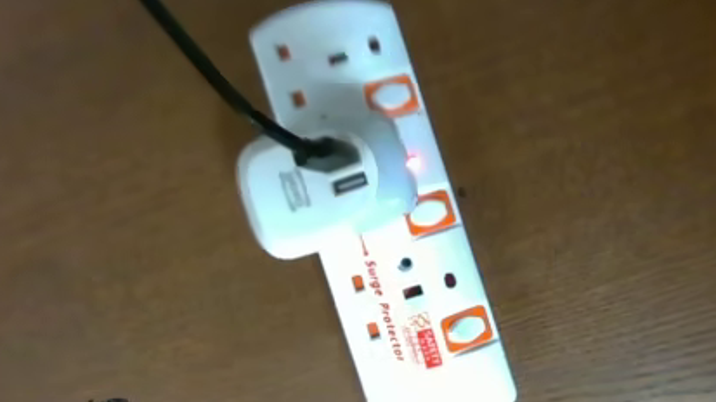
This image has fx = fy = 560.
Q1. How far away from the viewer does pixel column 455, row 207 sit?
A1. It's about 249 millimeters away.

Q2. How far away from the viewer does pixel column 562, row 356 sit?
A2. It's about 256 millimeters away.

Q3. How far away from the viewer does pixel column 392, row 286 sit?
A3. It's about 245 millimeters away.

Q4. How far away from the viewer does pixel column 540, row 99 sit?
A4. It's about 262 millimeters away.

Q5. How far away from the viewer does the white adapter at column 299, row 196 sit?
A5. It's about 221 millimeters away.

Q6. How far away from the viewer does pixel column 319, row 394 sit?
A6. It's about 277 millimeters away.

